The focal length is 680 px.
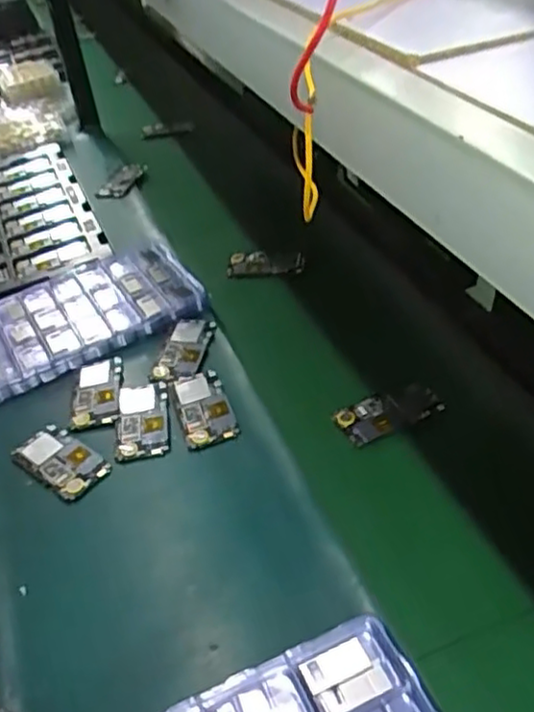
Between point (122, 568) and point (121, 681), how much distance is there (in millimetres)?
111

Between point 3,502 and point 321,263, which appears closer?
point 3,502

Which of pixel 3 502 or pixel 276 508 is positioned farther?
pixel 3 502

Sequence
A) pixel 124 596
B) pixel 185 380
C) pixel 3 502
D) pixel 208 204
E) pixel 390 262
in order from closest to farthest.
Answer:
pixel 124 596
pixel 3 502
pixel 185 380
pixel 390 262
pixel 208 204

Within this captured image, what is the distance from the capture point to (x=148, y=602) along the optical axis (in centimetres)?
61.8

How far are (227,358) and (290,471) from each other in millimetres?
202

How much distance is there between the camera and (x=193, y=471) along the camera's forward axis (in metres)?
0.73

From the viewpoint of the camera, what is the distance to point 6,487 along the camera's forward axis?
2.438 ft

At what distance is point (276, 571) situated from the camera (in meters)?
0.62

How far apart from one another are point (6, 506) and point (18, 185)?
1.912 feet

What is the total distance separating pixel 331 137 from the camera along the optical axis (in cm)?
35.2

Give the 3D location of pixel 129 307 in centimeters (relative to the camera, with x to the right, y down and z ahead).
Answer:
(-18.2, -6.2, 89.9)

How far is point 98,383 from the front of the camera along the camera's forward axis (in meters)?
0.84

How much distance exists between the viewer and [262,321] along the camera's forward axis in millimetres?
948

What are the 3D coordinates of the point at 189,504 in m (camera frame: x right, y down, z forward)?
(-0.081, 0.156, 0.696)

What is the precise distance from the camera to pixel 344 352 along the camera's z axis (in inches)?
36.38

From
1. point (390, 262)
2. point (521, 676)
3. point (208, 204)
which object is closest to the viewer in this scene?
point (521, 676)

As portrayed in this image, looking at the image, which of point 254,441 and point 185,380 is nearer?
point 254,441

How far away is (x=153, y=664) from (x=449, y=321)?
1.844ft

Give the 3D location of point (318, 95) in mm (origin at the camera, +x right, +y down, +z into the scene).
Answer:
(25, -125, 341)

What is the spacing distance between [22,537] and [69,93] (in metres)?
0.79

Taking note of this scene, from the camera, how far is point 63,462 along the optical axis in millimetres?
750
